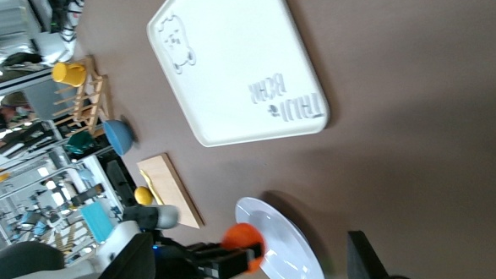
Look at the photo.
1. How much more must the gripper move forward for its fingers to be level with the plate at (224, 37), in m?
Roughly 0.334 m.
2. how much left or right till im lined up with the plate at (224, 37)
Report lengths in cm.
That's 5.7 cm left.
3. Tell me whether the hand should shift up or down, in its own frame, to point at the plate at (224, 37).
Go up.
